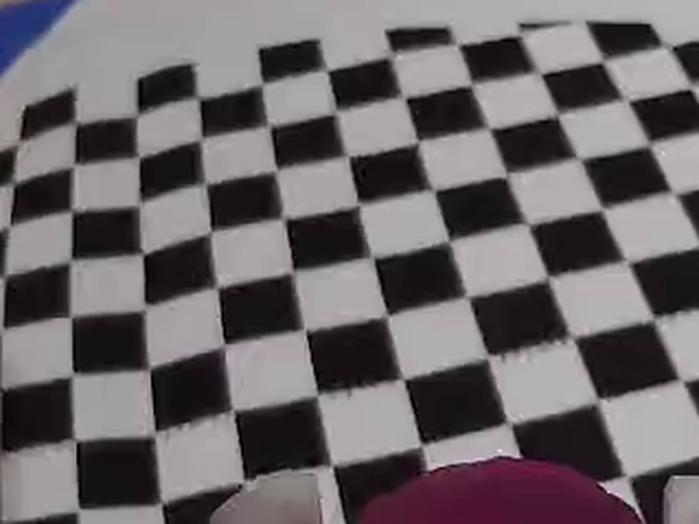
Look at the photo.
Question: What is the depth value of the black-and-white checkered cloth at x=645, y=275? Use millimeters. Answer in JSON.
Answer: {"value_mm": 296}

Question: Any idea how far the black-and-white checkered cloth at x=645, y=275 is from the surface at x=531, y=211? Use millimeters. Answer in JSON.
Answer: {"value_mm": 38}

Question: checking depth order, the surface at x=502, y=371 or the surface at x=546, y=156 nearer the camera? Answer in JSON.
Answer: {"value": "surface at x=502, y=371"}

